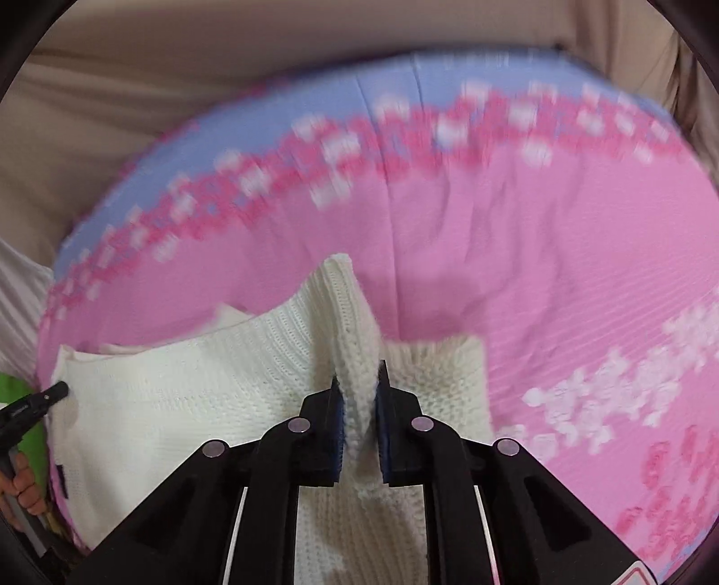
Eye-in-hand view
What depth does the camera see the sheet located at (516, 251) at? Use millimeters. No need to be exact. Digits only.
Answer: 164
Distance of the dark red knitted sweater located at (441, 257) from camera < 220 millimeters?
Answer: Not in the image
